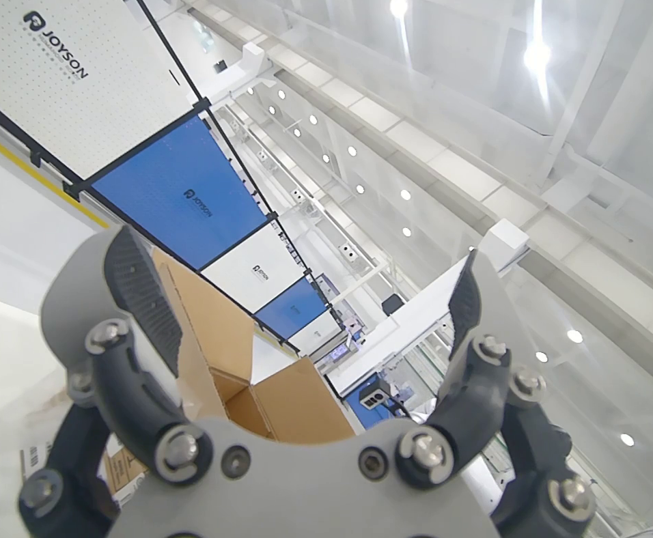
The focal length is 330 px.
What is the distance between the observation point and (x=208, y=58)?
9731 millimetres

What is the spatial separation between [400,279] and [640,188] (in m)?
5.983

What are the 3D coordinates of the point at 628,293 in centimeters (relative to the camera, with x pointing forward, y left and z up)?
(660.9, -604.5, -50.6)

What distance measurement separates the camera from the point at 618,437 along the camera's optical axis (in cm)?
862.6

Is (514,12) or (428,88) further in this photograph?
(428,88)

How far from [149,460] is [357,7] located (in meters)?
10.756

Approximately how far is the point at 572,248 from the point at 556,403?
4.525m

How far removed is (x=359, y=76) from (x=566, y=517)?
11.287 m

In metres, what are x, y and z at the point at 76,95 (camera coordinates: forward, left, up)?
(1.726, 1.508, 1.037)

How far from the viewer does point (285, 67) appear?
33.288 feet

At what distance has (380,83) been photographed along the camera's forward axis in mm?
9247

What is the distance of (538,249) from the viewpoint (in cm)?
758.2

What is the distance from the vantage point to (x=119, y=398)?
9.3cm

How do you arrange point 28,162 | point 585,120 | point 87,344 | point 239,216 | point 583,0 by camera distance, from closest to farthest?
point 87,344, point 28,162, point 239,216, point 583,0, point 585,120

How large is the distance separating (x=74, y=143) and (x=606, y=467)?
12.460m

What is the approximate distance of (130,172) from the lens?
2242mm

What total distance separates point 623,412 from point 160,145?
36.765 ft

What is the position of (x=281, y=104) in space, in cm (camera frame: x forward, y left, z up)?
(1091.7, 157.5, 581.8)

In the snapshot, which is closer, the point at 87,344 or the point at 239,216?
the point at 87,344

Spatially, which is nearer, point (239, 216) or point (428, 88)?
point (239, 216)

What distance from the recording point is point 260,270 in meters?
3.903

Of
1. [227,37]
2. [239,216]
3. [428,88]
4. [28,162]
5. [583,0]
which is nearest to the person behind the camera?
[28,162]

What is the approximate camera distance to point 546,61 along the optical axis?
5.892 m
